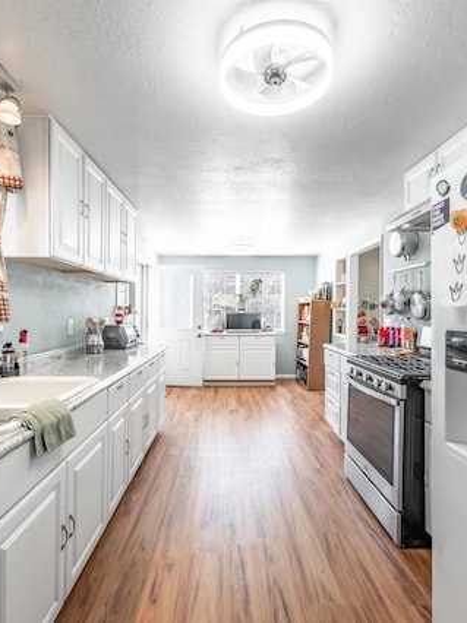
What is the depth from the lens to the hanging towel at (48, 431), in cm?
117.1
